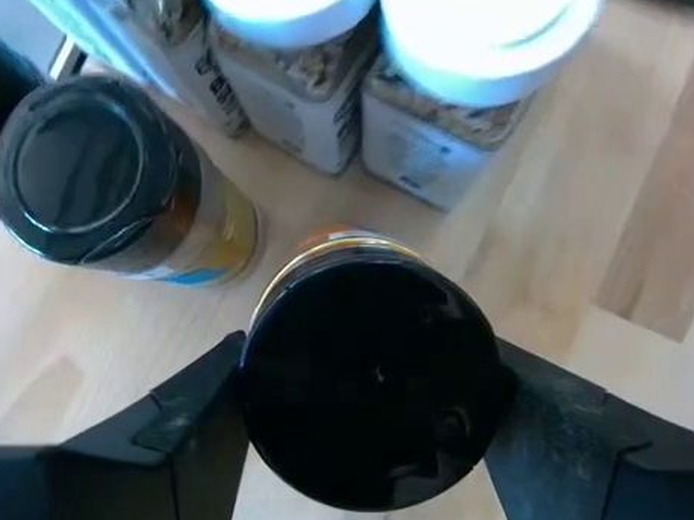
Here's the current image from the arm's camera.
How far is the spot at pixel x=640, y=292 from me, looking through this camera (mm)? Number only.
241
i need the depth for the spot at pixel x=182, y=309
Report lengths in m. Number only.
0.202
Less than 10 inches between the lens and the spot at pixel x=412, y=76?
Yes.
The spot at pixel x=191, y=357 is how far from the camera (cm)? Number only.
20.0
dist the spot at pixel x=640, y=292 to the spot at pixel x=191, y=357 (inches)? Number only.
8.3
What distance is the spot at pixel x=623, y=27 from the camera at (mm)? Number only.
257
